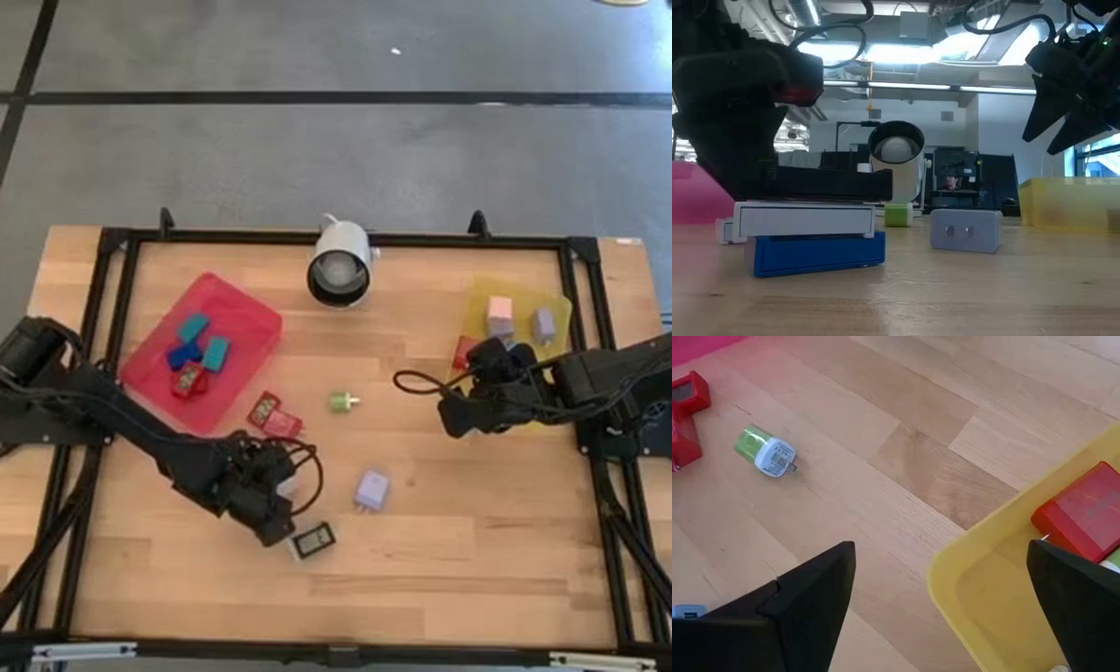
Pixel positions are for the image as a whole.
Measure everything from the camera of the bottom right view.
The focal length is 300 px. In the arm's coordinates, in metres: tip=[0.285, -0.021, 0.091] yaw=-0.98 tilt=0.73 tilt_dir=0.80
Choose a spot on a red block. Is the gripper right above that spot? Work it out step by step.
Red block: pixel (1096, 512)
Going straight down, the gripper lands at: (961, 584)
Gap right in the image: about 0.083 m
Gap up in the image: about 0.039 m
Image right, in the arm's axes = (cos(yaw), sin(yaw)) = (cos(-0.98), sin(-0.98)) = (0.557, -0.830)
Image up, in the arm's axes = (-sin(yaw), cos(yaw)) = (0.830, 0.557)
Move = gap right * image right + gap up * image up = 0.083 * (0.557, -0.830) + 0.039 * (0.830, 0.557) = (0.079, -0.047) m
New position = tip + move = (0.285, -0.021) + (0.079, -0.047) = (0.364, -0.068) m
Length of the move = sqrt(0.079^2 + (-0.047)^2) = 0.092 m
Lined up (within 0.02 m)? 0.092 >= 0.02, so no
